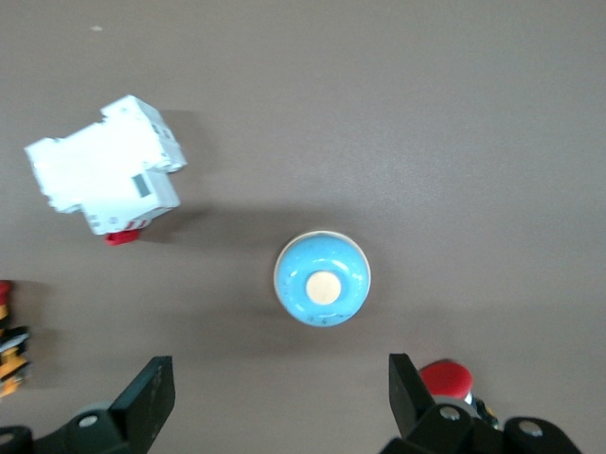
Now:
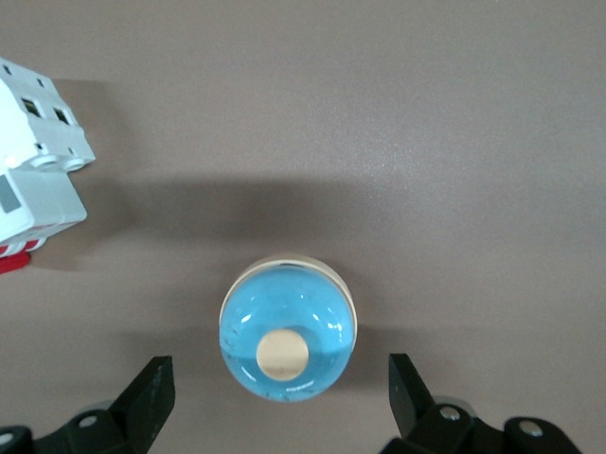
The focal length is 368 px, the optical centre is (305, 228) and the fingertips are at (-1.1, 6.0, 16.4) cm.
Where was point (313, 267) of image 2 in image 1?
[342, 236]
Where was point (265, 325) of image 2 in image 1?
[310, 269]
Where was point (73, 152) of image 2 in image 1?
[175, 159]
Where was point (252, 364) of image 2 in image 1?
[302, 295]
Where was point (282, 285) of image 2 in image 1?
[321, 244]
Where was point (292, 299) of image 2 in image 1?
[328, 253]
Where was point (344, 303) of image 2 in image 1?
[363, 263]
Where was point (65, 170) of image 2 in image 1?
[167, 171]
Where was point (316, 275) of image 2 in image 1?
[344, 241]
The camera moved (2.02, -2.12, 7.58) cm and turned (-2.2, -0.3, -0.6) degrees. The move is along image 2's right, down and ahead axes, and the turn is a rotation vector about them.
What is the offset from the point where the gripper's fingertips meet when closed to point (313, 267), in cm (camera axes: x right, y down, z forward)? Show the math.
Match in image 1: (342, 236)
Lens distortion: small
Corrected for the turn = (342, 236) rotated by (2.2, 0.3, 0.6) degrees = (344, 222)
Disparity in y = 222 − 267 = -45 px
Pixels from centre = 222 − 228 = -6 px
Depth = (focal length × move down − pixels from centre × move ahead) ÷ disparity = (368 × (-2.12) − (-6) × 7.58) ÷ (-45) = (-780.16 − (-45.48)) ÷ (-45) = -734.68 ÷ (-45) = 16.3 cm
Right of the camera = (x − centre x) × depth ÷ focal length = (313 − 305) × 16.3 ÷ 368 = 0.4 cm
Down from the camera = (y − centre y) × depth ÷ focal length = (267 − 228) × 16.3 ÷ 368 = 1.7 cm
From the fingertips = (right, down, depth) − fingertips = (0.4, 1.7, 16.3) − (-1.1, 6.0, 16.4) = (1.5, -4.3, -0.1) cm
Between the fingers? no
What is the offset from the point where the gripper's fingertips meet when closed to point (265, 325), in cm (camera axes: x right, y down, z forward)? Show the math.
Match in image 1: (310, 269)
Lens distortion: small
Corrected for the turn = (310, 269) rotated by (2.2, 0.3, 0.6) degrees = (312, 255)
Disparity in y = 255 − 325 = -70 px
Pixels from centre = 255 − 228 = 27 px
Depth = (focal length × move down − pixels from centre × move ahead) ÷ disparity = (368 × (-2.12) − 27 × 7.58) ÷ (-70) = (-780.16 − 204.66) ÷ (-70) = -984.82 ÷ (-70) = 14.1 cm
Right of the camera = (x − centre x) × depth ÷ focal length = (265 − 305) × 14.1 ÷ 368 = -1.5 cm
Down from the camera = (y − centre y) × depth ÷ focal length = (325 − 228) × 14.1 ÷ 368 = 3.7 cm
From the fingertips = (right, down, depth) − fingertips = (-1.5, 3.7, 14.1) − (-1.1, 6.0, 16.4) = (-0.4, -2.3, -2.3) cm
Between the fingers? no
